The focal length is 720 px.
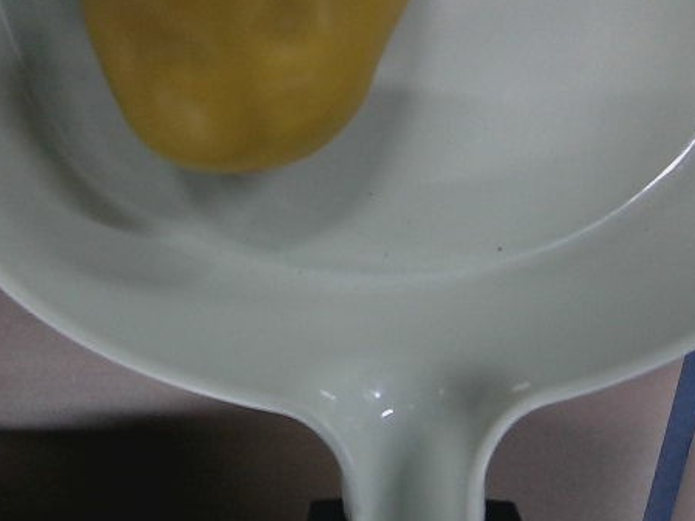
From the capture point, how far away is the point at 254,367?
157 millimetres

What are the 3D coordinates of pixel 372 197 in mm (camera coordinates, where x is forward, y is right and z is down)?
(197, 7, -17)

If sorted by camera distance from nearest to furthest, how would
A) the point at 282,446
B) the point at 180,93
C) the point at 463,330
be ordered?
1. the point at 180,93
2. the point at 463,330
3. the point at 282,446

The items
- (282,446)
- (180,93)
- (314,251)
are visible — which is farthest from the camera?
(282,446)

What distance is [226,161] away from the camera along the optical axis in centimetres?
14.4

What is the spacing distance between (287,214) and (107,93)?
55 mm

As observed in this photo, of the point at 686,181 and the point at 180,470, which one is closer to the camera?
the point at 686,181

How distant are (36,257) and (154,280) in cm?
2.9

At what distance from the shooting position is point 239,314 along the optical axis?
0.174 meters

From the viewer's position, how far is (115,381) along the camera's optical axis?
0.766ft

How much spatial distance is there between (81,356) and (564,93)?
16.6cm

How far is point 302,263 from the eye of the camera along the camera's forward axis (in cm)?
19.7

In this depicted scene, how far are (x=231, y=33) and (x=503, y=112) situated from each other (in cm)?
8.2

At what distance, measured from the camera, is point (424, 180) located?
19.7 cm

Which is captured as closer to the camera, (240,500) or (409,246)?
(409,246)

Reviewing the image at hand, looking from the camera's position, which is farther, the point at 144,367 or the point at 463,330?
the point at 463,330

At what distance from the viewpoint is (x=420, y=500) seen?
14.5 centimetres

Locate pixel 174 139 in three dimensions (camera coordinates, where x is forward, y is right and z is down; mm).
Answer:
(143, -34, -24)

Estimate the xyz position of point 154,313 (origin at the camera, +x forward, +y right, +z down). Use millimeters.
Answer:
(160, -43, 12)

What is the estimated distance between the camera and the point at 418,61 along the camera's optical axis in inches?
7.57

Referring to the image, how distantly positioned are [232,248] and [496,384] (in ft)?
0.259

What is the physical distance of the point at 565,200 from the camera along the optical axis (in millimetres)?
196

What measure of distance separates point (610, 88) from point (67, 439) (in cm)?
20.0
